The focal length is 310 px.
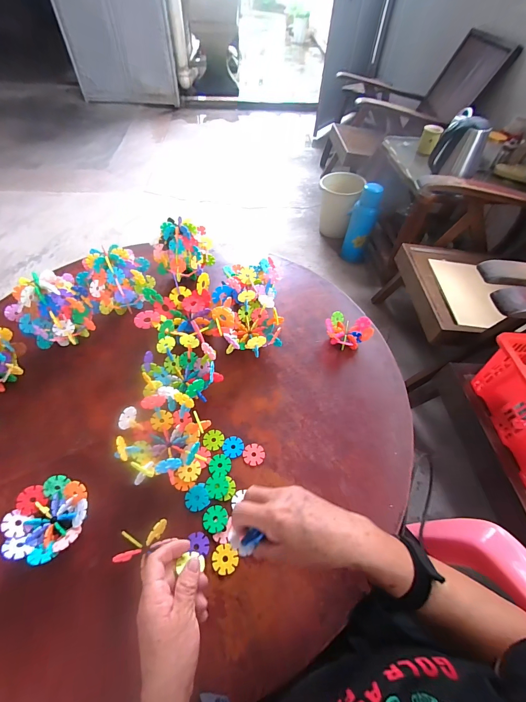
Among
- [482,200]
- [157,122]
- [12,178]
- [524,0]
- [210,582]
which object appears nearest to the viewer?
[210,582]

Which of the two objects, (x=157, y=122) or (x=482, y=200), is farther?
(x=157, y=122)

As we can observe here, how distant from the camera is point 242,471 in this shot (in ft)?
1.454

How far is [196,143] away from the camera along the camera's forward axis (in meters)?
2.101

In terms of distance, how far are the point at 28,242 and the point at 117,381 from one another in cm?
139.3

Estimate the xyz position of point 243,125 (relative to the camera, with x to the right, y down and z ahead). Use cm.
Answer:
(-14.8, -170.1, 231.1)

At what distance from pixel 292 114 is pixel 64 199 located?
169.6 centimetres

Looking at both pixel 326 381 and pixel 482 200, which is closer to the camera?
pixel 326 381

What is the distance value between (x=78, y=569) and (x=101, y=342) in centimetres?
35.6

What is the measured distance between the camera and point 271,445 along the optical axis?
18.34 inches

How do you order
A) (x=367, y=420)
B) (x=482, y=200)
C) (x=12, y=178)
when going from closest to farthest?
(x=367, y=420) < (x=482, y=200) < (x=12, y=178)

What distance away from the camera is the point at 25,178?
1811mm

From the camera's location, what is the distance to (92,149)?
1953 millimetres

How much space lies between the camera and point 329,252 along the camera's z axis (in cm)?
152.5

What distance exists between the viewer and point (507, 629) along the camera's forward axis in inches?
10.77

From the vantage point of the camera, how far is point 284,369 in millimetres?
549

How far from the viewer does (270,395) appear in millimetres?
518

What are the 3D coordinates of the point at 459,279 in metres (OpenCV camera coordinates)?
(0.658, -0.241, 1.028)

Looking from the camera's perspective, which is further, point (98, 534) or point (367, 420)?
point (367, 420)

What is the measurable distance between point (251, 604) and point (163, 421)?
0.251 m

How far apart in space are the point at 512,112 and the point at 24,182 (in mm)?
2486

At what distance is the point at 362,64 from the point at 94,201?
2043 millimetres

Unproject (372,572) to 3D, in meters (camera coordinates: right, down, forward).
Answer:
(0.097, 0.196, 0.272)
